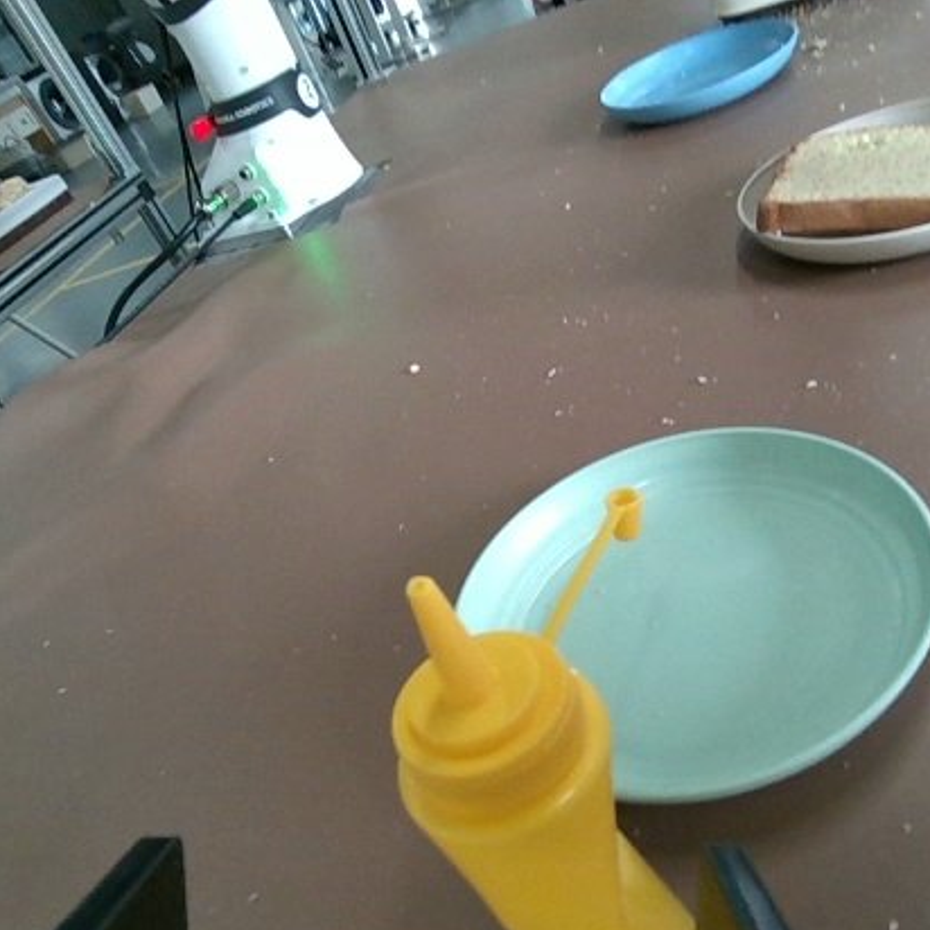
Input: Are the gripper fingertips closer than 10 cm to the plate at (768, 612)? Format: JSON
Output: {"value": false}
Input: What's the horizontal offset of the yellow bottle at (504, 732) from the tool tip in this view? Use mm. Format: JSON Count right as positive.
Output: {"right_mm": 10}
